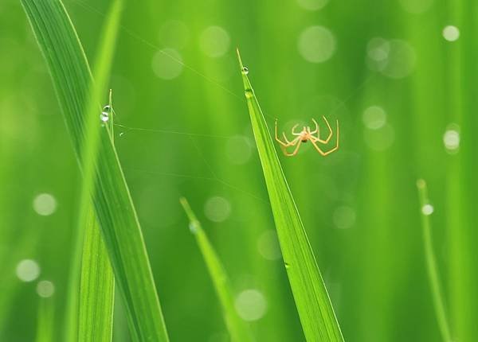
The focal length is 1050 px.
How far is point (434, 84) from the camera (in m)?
0.292
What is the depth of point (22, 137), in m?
0.302
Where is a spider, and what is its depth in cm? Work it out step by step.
Position in the image: (307, 137)
Edge pixels: (277, 141), (338, 136)
Size in the image = √((338 − 277)² + (141 − 136)²) = 61 px
Physical size ≈ 1.4 cm
Distance = focal length × physical size / size in the image = 1050 × 1.4 / 61 = 24.1 cm
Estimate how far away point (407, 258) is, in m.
0.266
